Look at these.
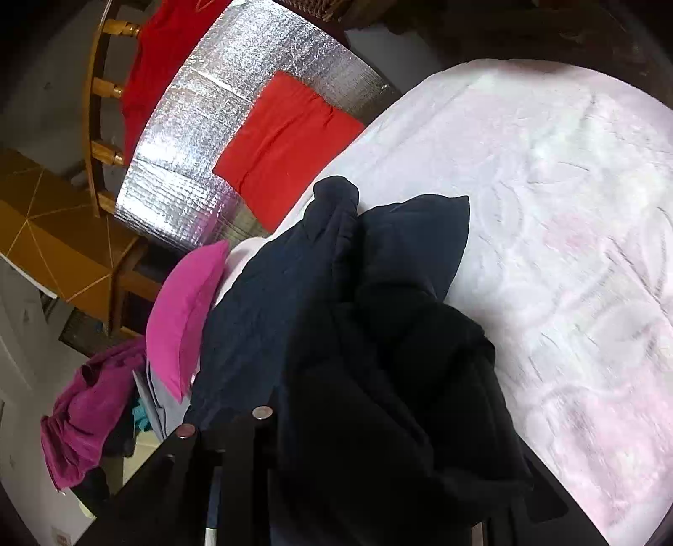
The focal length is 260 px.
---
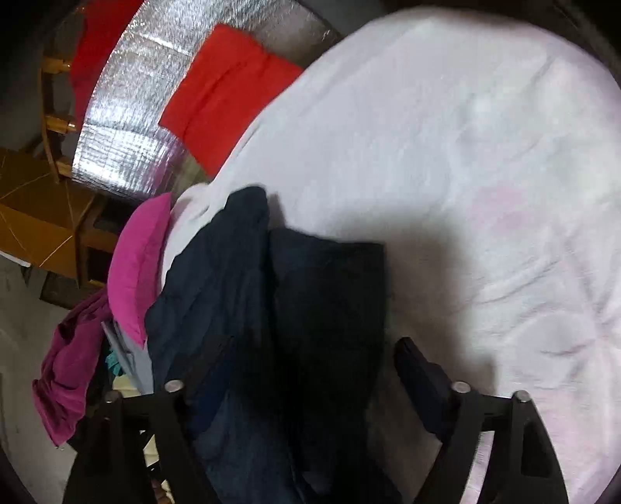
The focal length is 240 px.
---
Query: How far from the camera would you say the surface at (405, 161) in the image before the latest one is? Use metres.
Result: 0.292 m
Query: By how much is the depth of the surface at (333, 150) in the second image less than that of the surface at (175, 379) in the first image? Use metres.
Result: 0.272 m
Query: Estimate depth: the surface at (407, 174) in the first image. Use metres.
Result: 0.278 m
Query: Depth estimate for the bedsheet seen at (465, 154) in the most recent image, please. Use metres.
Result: 0.117 m
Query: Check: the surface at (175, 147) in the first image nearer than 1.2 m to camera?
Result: yes
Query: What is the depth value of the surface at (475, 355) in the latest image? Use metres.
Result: 0.093 m
